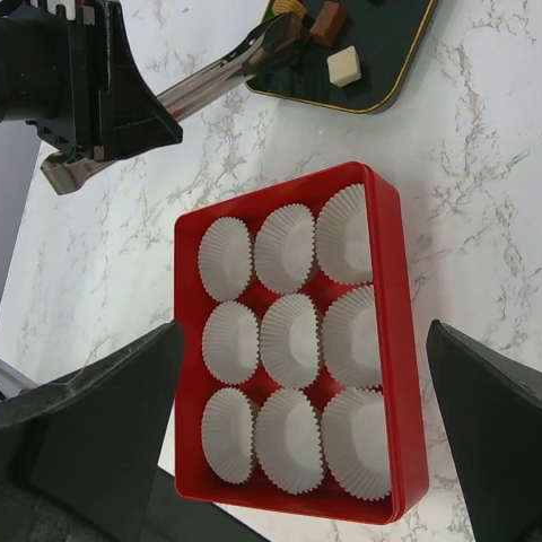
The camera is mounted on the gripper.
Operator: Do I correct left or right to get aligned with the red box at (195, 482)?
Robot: Left
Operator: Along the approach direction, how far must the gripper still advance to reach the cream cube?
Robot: 31.1cm
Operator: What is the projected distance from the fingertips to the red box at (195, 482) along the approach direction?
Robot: 2.8cm
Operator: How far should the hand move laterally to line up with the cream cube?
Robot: 3.7cm right
